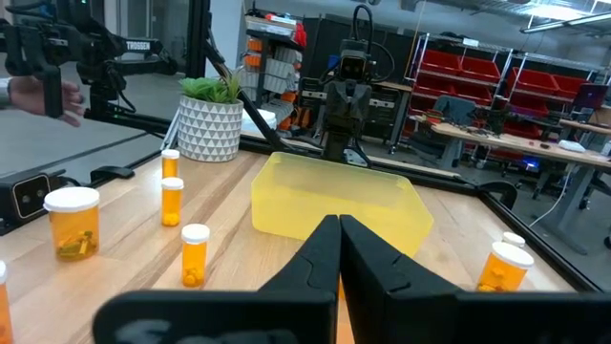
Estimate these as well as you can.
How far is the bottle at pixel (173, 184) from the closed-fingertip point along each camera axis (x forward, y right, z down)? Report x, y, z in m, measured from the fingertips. 0.278, -0.179, -0.005
